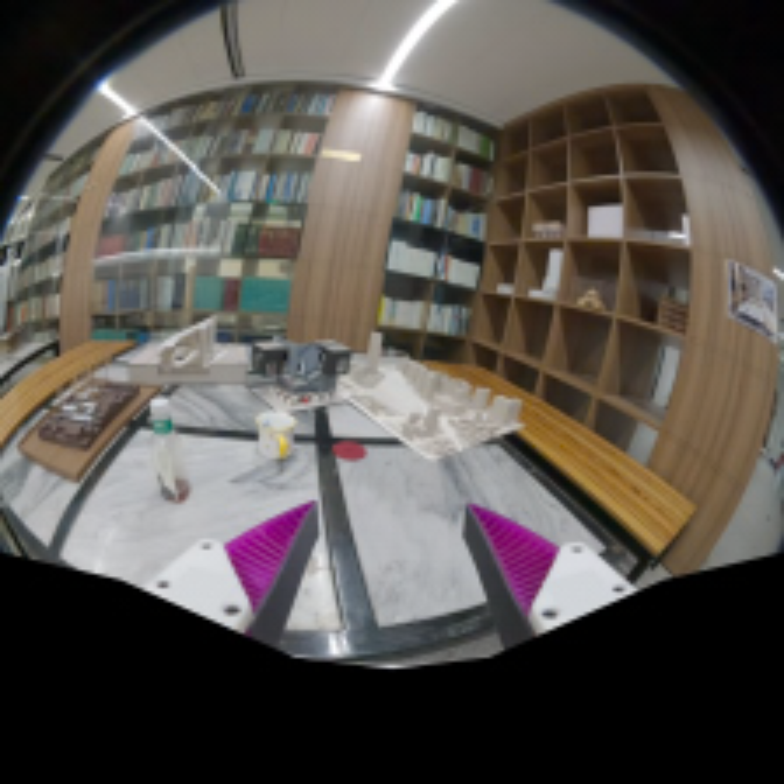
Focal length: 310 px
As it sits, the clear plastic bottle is 20 cm tall.
